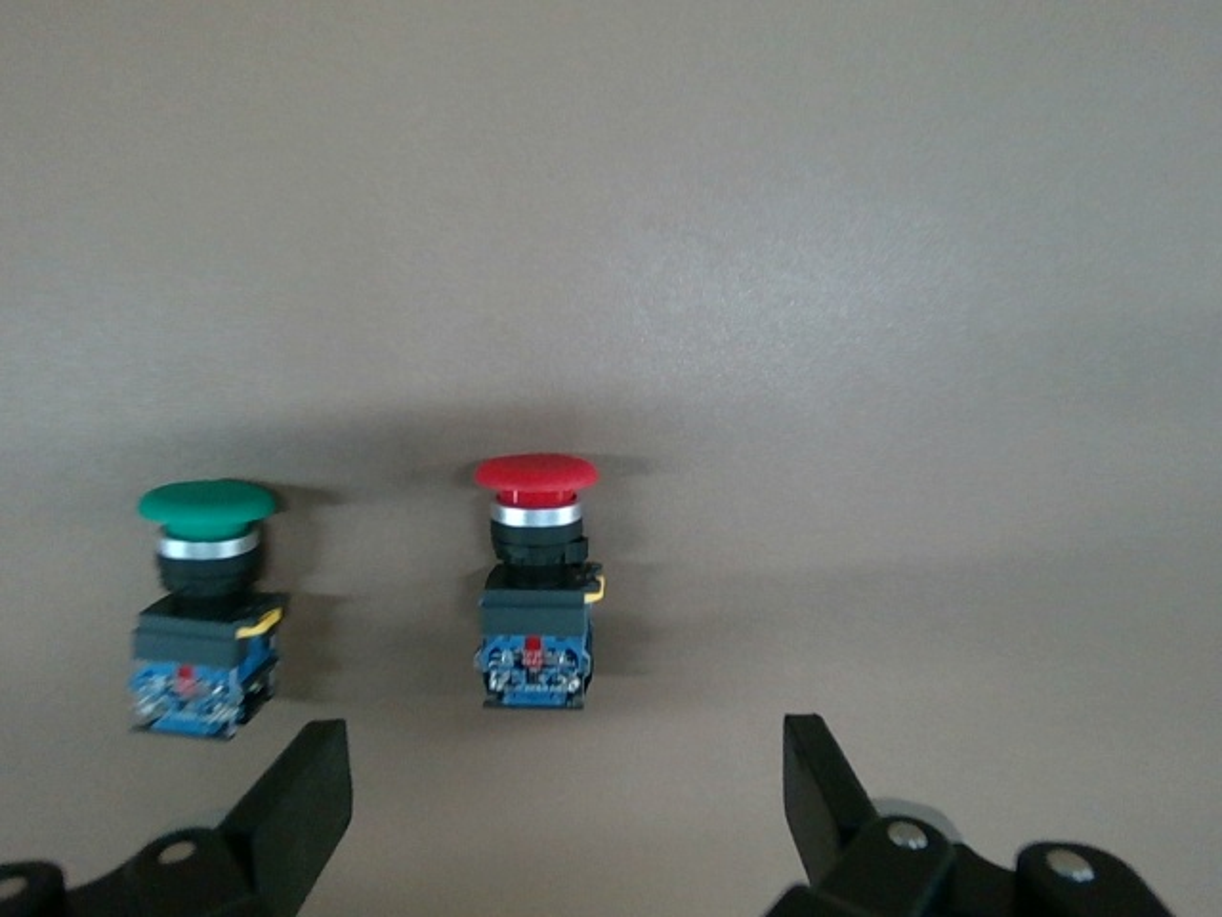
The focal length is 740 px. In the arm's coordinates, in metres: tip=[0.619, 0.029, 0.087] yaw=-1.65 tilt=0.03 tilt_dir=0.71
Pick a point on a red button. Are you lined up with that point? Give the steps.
Red button: pixel (537, 583)
Where the gripper would land: (583, 631)
Gap right in the picture ≈ -0.014 m
Gap up in the picture ≈ 0.014 m
Picture right, in the arm's axes = (cos(yaw), sin(yaw)) = (cos(-1.65), sin(-1.65)) = (-0.079, -0.997)
Picture up, in the arm's axes = (-sin(yaw), cos(yaw)) = (0.997, -0.079)
Move = gap right * picture right + gap up * picture up = -0.014 * (-0.079, -0.997) + 0.014 * (0.997, -0.079) = (0.015, 0.013) m
Target = tip + move = (0.619, 0.029) + (0.015, 0.013) = (0.634, 0.042) m
Distance to move = sqrt(0.015^2 + 0.013^2) = 0.01985 m
Lined up (within 0.02 m)? 0.01985 < 0.02, so yes
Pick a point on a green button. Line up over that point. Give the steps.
Green button: pixel (199, 612)
Where the gripper would land: (583, 631)
Gap right in the picture ≈ -0.123 m
Gap up in the picture ≈ 0.006 m
Picture right, in the arm's axes = (cos(yaw), sin(yaw)) = (cos(-1.65), sin(-1.65)) = (-0.079, -0.997)
Picture up, in the arm's axes = (-sin(yaw), cos(yaw)) = (0.997, -0.079)
Move = gap right * picture right + gap up * picture up = -0.123 * (-0.079, -0.997) + 0.006 * (0.997, -0.079) = (0.016, 0.122) m
Target = tip + move = (0.619, 0.029) + (0.016, 0.122) = (0.635, 0.151) m
Distance to move = sqrt(0.016^2 + 0.122^2) = 0.123 m
Lined up to begin with (within 0.02 m)? 0.123 >= 0.02, so no
